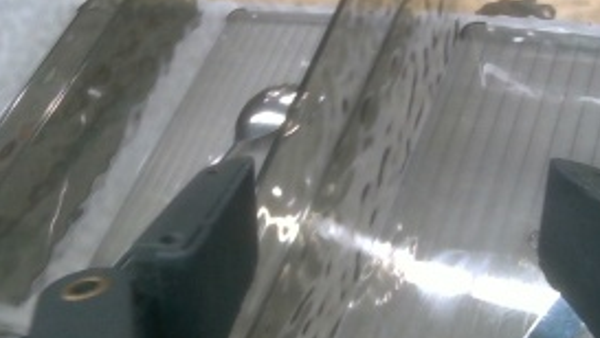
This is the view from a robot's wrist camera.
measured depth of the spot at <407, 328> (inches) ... 9
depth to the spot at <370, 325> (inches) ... 9
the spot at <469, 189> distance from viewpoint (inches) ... 9
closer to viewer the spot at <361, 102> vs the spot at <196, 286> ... spot at <196, 286>
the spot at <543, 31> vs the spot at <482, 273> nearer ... spot at <482, 273>
